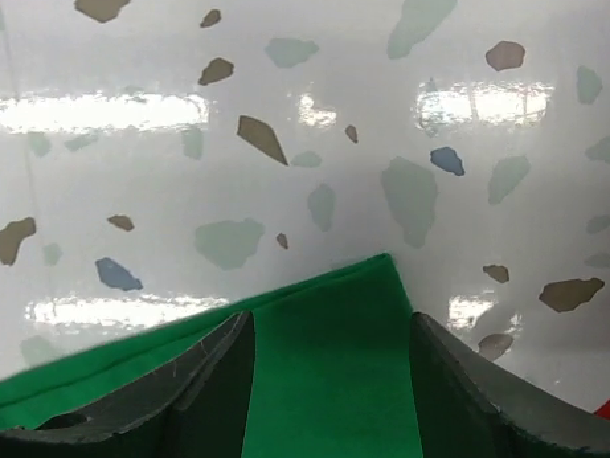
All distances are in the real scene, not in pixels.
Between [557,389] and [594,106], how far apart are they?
90mm

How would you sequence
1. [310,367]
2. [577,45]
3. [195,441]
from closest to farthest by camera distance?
[195,441], [577,45], [310,367]

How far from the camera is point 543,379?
0.163 meters

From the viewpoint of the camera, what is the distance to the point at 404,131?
0.493 feet

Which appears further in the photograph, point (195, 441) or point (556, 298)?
point (556, 298)

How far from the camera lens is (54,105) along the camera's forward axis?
158 mm

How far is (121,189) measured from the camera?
162mm

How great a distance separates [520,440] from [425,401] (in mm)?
63

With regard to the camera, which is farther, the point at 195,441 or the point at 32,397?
the point at 32,397

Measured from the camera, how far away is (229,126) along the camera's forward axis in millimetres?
155

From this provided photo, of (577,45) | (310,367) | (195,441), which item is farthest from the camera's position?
(310,367)

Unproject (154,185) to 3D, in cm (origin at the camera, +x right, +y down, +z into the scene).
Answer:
(-4.5, -1.3, 16.1)

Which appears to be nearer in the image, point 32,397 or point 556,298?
point 556,298

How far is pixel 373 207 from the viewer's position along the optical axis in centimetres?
15.6

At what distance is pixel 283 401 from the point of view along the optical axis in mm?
172

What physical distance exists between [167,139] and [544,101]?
0.109m

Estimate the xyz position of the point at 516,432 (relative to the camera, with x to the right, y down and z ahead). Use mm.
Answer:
(28, 26, 65)

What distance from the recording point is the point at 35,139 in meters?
0.161

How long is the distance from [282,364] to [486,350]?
0.066 m

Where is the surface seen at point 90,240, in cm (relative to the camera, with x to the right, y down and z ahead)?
(-6.7, 0.4, 16.7)

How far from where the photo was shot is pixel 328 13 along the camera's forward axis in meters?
0.145

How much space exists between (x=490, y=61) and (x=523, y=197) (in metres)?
0.040
